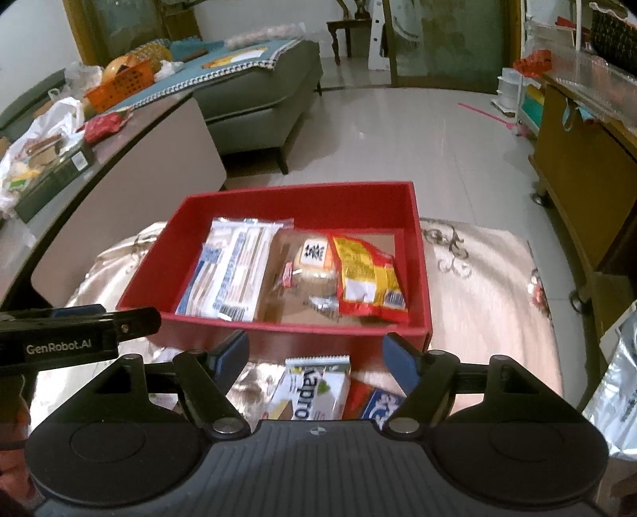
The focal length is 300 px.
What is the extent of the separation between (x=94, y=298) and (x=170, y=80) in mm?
825

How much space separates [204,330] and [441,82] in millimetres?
1800

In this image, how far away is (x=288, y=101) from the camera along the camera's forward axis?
0.825 meters

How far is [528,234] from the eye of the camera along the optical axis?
0.633 m

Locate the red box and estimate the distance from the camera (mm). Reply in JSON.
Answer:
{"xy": [278, 330], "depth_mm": 206}

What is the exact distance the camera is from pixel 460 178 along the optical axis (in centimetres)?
82.0

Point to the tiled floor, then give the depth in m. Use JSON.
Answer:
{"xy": [398, 135], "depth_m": 1.049}

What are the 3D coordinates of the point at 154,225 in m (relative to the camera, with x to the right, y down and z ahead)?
(-0.269, -0.073, 0.434)

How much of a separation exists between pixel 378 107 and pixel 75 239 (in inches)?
53.48

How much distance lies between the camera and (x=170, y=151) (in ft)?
1.873

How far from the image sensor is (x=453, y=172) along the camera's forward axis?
847 mm

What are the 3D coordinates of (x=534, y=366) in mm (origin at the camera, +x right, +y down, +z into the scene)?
(199, 89, 210)

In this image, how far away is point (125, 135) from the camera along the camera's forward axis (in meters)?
0.474

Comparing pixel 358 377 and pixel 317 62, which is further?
pixel 317 62

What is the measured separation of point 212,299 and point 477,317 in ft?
0.839

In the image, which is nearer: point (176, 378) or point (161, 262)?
point (176, 378)

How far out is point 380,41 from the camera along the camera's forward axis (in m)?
1.589

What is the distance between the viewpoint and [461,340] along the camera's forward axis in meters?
0.245

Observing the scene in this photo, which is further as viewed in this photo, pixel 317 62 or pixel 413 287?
pixel 317 62
